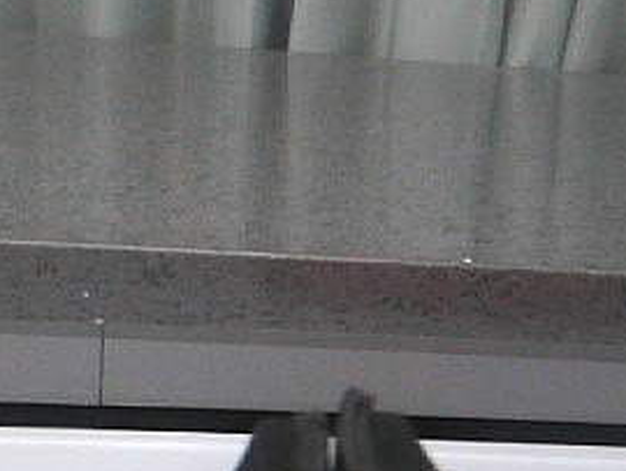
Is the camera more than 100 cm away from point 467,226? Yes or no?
No.
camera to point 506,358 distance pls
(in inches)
22.6 in.
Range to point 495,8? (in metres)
1.083 m.
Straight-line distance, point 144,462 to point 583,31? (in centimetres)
71.9 cm.
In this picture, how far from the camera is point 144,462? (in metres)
0.547 m.
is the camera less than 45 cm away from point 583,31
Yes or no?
No.
